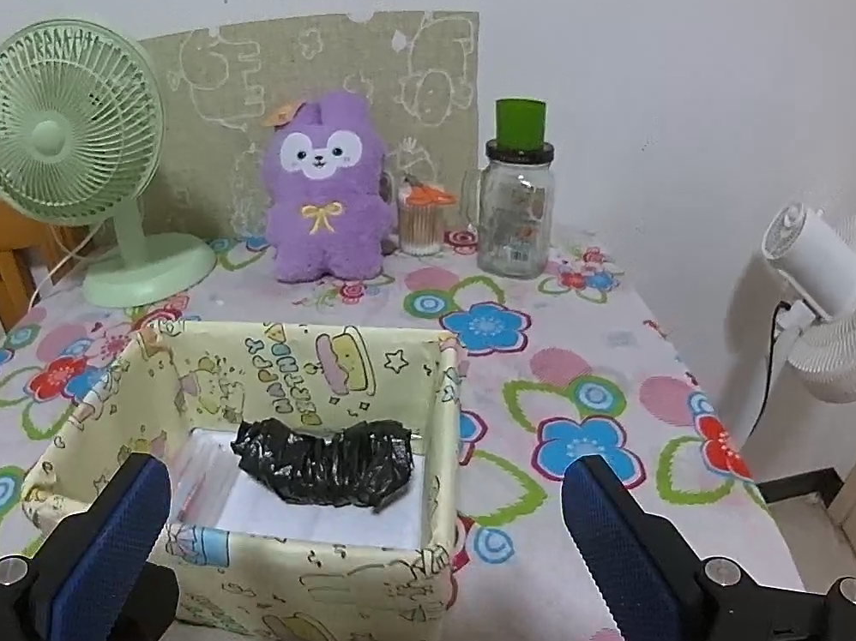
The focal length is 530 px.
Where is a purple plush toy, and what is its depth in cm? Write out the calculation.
Pixel: (328, 221)
Edges: (267, 189), (379, 184)
Span in pixels = √((379 − 267)² + (189 − 184)²) = 112 px
True span ≈ 12.2 cm
Distance = focal length × true span / span in pixels = 530 × 12.2 / 112 = 57.7 cm
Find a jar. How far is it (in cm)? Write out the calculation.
Pixel: (515, 182)
Edges: (478, 206), (552, 212)
Span in pixels = √((552 − 478)² + (212 − 206)²) = 74 px
True span ≈ 7.7 cm
Distance = focal length × true span / span in pixels = 530 × 7.7 / 74 = 55.1 cm
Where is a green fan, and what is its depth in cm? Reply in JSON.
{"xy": [67, 116], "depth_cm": 39.6}
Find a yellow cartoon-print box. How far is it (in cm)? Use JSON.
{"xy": [262, 566], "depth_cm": 18.2}
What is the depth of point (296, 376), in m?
0.32
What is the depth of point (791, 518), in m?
0.94
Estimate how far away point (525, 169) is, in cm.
49.1
